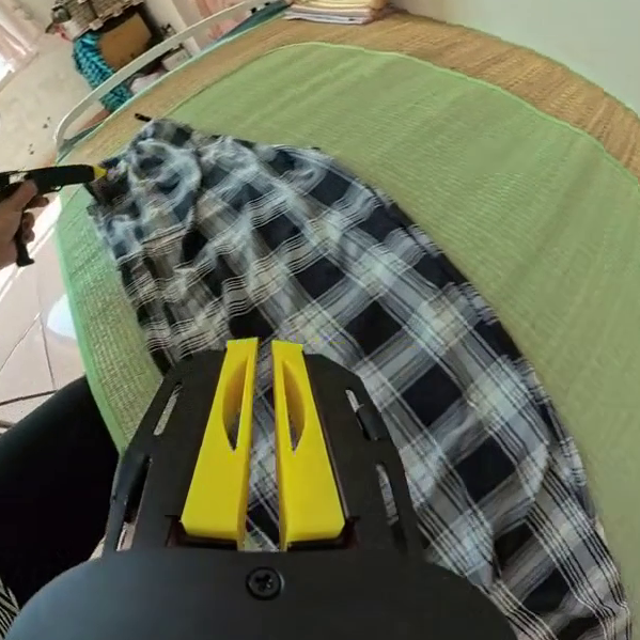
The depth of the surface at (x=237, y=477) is 2.5 inches.
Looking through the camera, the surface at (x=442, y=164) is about 11.9 inches away.
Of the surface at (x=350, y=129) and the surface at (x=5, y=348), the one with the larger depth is the surface at (x=5, y=348).
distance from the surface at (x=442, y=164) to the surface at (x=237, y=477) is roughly 14.0 inches
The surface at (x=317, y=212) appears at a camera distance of 11.5 inches.
